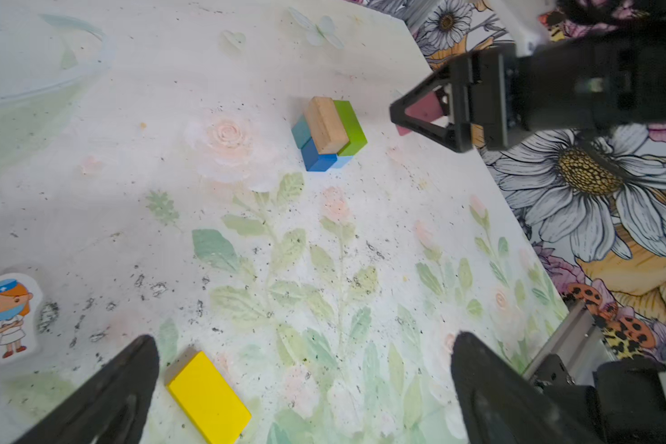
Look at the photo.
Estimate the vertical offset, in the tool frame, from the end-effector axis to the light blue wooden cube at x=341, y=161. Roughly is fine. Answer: 7 cm down
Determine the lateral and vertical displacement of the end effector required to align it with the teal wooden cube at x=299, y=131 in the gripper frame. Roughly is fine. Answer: 1 cm left, then 4 cm down
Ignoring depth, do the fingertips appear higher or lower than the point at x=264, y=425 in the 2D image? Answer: higher
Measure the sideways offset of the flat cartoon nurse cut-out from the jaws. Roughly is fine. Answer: 18 cm left
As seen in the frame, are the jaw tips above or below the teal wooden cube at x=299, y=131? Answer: below
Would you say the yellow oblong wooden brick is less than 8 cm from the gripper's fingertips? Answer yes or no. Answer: no
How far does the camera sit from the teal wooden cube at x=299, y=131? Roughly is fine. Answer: roughly 39 cm
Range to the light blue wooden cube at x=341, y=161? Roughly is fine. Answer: roughly 40 cm
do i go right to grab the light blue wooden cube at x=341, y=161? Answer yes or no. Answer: yes
